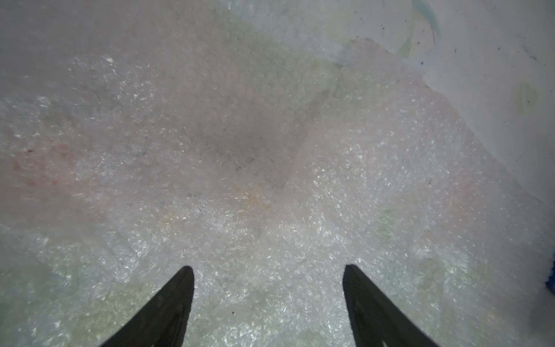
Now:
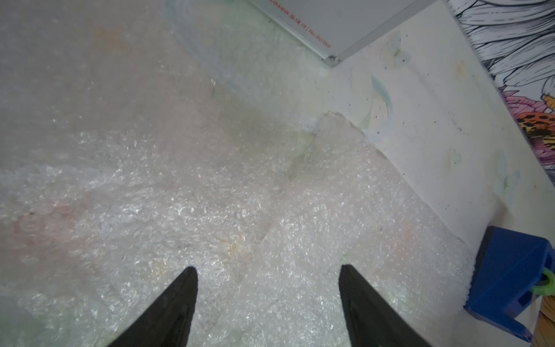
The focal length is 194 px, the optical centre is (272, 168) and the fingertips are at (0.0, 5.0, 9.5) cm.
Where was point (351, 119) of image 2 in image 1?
[385, 47]
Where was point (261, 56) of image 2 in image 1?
out of view
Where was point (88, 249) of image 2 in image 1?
[91, 192]
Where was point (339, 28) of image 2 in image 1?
out of view
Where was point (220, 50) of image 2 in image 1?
out of view
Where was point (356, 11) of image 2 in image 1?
out of view
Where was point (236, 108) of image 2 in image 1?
[243, 32]
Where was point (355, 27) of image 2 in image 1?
out of view
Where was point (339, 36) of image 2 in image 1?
out of view
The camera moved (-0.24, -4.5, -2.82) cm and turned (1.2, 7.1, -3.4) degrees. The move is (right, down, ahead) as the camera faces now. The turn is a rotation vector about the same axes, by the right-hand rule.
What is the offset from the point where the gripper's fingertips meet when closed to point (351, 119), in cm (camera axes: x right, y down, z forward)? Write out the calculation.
Match in image 1: (385, 47)
Lens distortion: small
Without the rotation = (385, 47) rotated by (-1.2, -7.1, 3.4) degrees = (360, 66)
Parallax in y = 66 - 119 = -53 px
Pixels from centre = 66 - 168 = -102 px
Depth = (focal length * move down - pixels from centre * move ahead) / parallax = (194 * (-4.5) - (-102) * (-2.82)) / (-53) = (-873 - 287.64) / (-53) = -1160.64 / (-53) = 21.9 cm
Right of the camera ~ 8.9 cm
Down from the camera ~ -5.2 cm
From the fingertips = (right, down, depth) - fingertips = (8.9, -5.2, 21.9) - (0.0, 5.0, 9.5) = (8.9, -10.2, 12.4) cm
If I closed now, would that point be between the fingertips? no
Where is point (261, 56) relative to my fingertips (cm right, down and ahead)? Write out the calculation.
Match in image 1: out of view, so can't triangulate
Estimated depth ~ 18.1 cm
Right of the camera ~ -1.0 cm
Down from the camera ~ -9.8 cm
From the fingertips = (right, down, depth) - fingertips = (-1.0, -9.8, 18.1) - (0.0, 5.0, 9.5) = (-1.0, -14.8, 8.6) cm
If I closed now, would that point be between the fingertips? no
